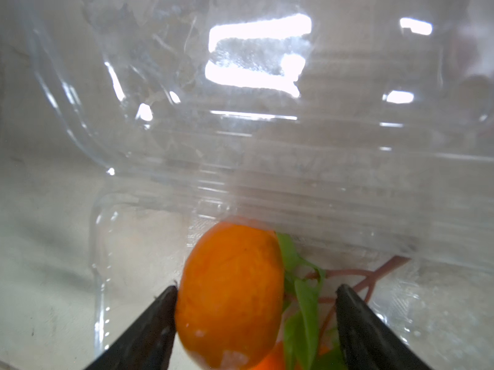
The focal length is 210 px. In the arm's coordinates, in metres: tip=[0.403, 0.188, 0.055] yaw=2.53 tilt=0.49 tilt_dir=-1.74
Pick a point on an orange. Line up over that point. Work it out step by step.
Orange: pixel (233, 315)
Going straight down, the gripper lands at: (259, 301)
Gap right in the image ≈ -0.005 m
Gap up in the image ≈ 0.006 m, after correcting for the viewing angle (in raw pixels, the point is below the landing spot)
Image right, in the arm's axes = (cos(yaw), sin(yaw)) = (cos(2.53), sin(2.53)) = (-0.819, 0.574)
Image up, in the arm's axes = (-sin(yaw), cos(yaw)) = (-0.574, -0.819)
Move = gap right × image right + gap up × image up = -0.005 × (-0.819, 0.574) + 0.006 × (-0.574, -0.819) = (0.001, -0.008) m
Goal = tip + move = (0.403, 0.188) + (0.001, -0.008) = (0.404, 0.180) m
Distance to move = √(0.001² + (-0.008)²) = 0.008 m
Lined up to begin with (within 0.02 m)? 0.008 < 0.02, so yes
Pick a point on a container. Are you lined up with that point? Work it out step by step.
Container: pixel (350, 124)
Going straight down, the gripper lands at: (259, 301)
Gap right in the image ≈ 0.043 m
Gap up in the image ≈ 0.081 m
Image right, in the arm's axes = (cos(yaw), sin(yaw)) = (cos(2.53), sin(2.53)) = (-0.819, 0.574)
Image up, in the arm's axes = (-sin(yaw), cos(yaw)) = (-0.574, -0.819)
Move = gap right × image right + gap up × image up = 0.043 × (-0.819, 0.574) + 0.081 × (-0.574, -0.819) = (-0.082, -0.042) m
Goal = tip + move = (0.403, 0.188) + (-0.082, -0.042) = (0.321, 0.146) m
Distance to move = √((-0.082)² + (-0.042)²) = 0.092 m
Lined up (within 0.02 m)? 0.092 ≥ 0.02, so no
